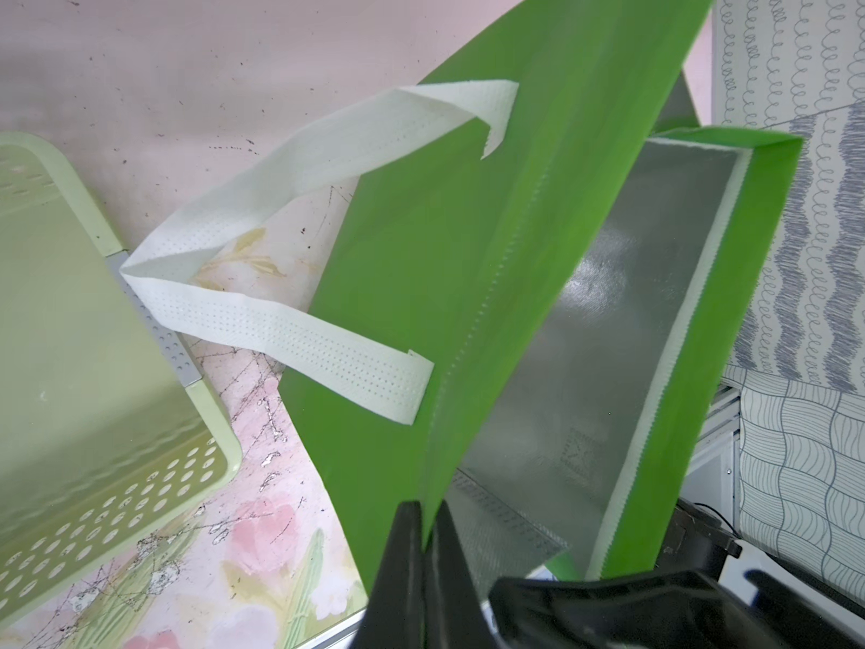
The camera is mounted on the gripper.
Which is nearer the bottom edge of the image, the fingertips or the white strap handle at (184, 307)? the fingertips
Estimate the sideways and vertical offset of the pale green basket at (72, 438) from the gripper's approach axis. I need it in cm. 25.7 cm left, then 10.8 cm down
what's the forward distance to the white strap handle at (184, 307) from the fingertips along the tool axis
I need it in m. roughly 0.065 m
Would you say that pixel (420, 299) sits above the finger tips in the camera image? yes
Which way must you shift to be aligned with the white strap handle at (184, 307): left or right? left
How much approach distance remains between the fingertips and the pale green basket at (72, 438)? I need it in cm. roughly 13.9 cm
